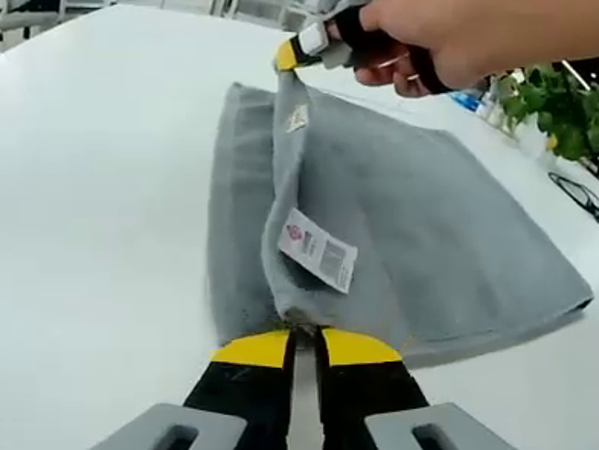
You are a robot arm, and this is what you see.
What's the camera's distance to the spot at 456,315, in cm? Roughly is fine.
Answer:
19
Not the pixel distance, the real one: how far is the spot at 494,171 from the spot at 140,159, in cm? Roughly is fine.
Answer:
51
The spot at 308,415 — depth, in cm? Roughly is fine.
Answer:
12
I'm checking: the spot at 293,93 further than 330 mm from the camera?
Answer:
no
